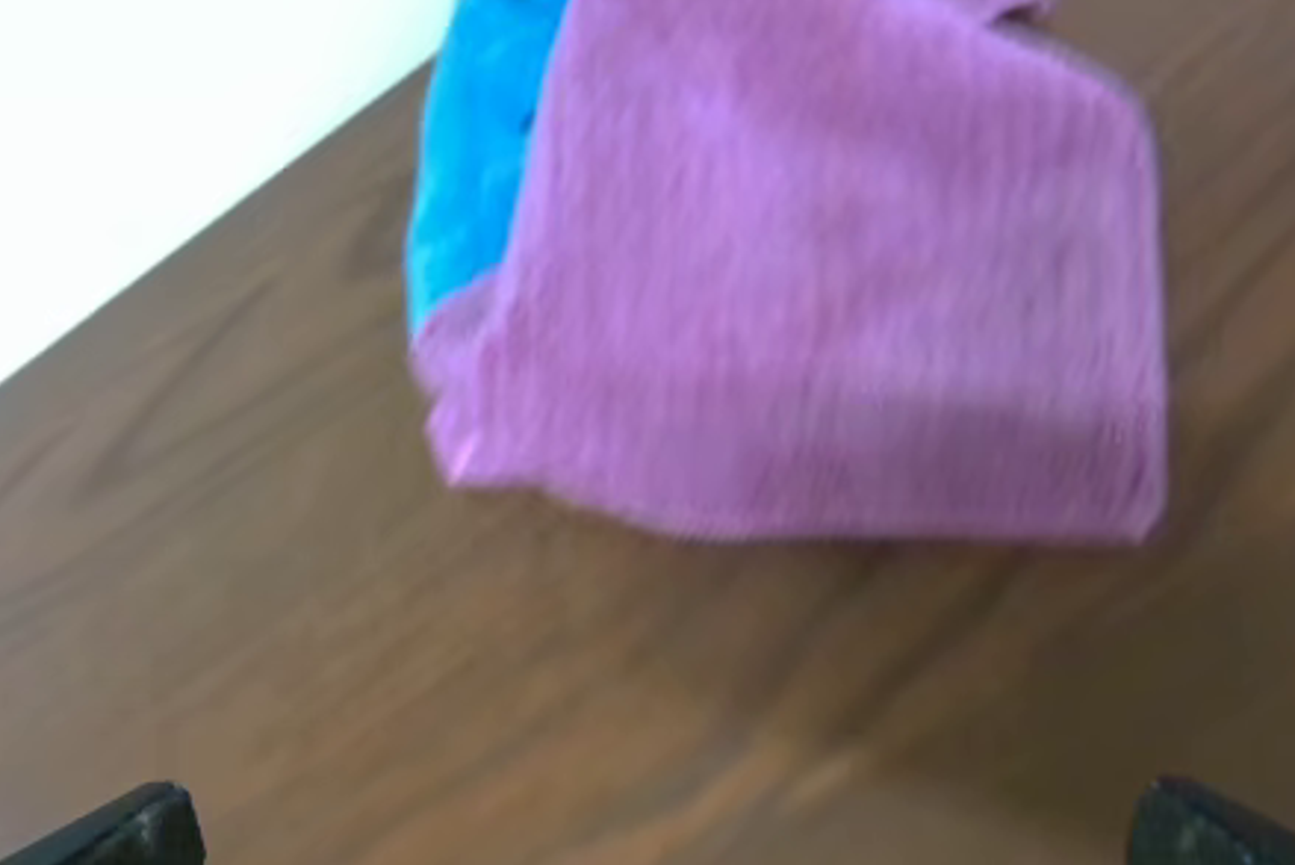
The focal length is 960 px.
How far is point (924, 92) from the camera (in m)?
0.23
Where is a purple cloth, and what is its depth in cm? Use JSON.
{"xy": [824, 287], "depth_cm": 24.4}
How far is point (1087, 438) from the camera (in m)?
0.21
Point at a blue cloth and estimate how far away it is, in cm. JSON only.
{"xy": [479, 157], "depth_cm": 30.6}
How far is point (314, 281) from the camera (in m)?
0.37
